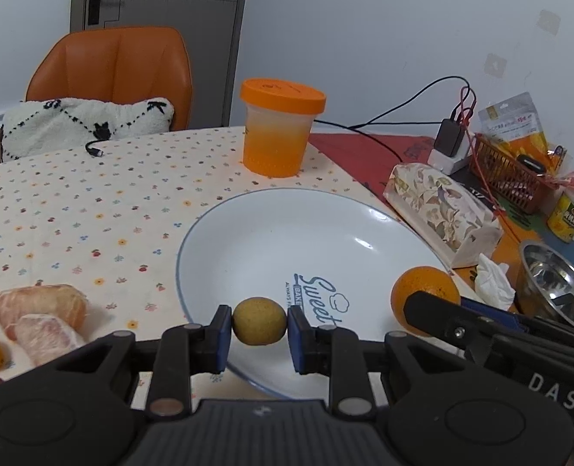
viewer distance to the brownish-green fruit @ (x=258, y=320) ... 13.7 cm
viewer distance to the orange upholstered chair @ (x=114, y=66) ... 68.6 cm
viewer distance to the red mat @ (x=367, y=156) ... 50.5 cm
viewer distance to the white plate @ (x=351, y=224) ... 28.7 cm
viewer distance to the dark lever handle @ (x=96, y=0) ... 96.7 cm
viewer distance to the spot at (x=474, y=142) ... 57.7 cm
